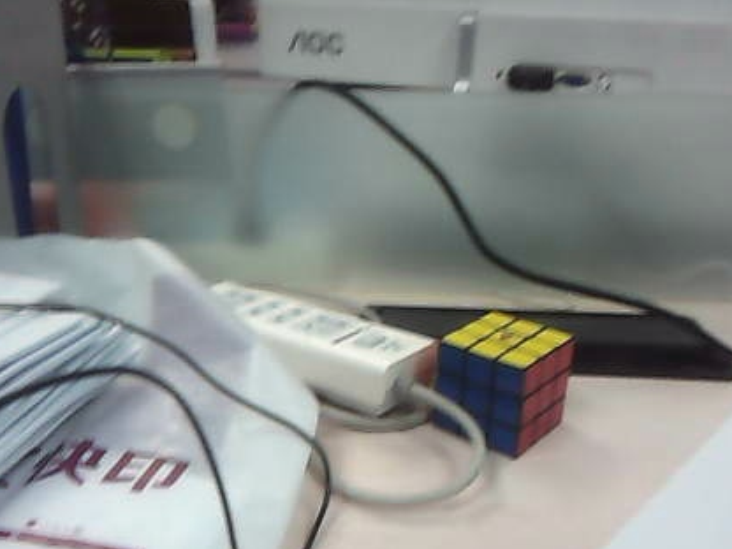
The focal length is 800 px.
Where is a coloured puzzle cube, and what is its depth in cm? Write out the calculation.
Pixel: (502, 365)
Edges: (438, 366), (564, 401)
Apparent size = sqrt((564 - 438)^2 + (401 - 366)^2) = 131 px
True size ≈ 7.7 cm
Depth = focal length * true size / apparent size = 800 * 7.7 / 131 = 47.0 cm
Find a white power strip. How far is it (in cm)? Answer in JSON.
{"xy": [354, 361], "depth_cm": 46.7}
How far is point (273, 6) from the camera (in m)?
0.82
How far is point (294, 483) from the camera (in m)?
0.38
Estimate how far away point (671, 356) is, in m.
0.56
